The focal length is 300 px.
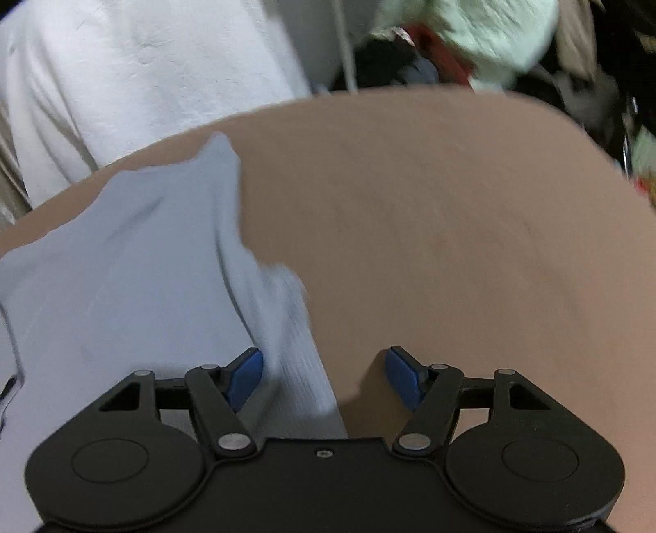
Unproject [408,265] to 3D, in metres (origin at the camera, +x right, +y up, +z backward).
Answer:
(0.053, 0.013, -0.191)

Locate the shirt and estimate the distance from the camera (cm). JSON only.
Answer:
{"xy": [122, 287], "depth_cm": 20.8}

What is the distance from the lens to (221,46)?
1.468ft

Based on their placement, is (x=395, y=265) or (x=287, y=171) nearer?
(x=395, y=265)

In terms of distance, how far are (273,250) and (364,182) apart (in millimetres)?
102

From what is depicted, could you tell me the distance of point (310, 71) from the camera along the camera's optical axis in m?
0.646

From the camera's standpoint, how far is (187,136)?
0.399 metres

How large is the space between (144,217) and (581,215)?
0.417m

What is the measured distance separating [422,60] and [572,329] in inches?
30.48

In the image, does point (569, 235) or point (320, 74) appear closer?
point (569, 235)

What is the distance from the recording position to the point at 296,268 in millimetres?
201

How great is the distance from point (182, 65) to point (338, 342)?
0.640 meters

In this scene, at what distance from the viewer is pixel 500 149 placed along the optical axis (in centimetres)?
27.0

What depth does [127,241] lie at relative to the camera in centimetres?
23.8

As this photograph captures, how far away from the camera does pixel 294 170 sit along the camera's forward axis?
0.279m

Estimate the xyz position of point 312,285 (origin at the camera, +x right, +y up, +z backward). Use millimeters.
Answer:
(-8, 1, -191)

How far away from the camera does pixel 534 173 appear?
0.241m

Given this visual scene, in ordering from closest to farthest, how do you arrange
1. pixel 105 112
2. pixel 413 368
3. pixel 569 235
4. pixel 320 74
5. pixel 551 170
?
pixel 413 368 → pixel 569 235 → pixel 551 170 → pixel 105 112 → pixel 320 74
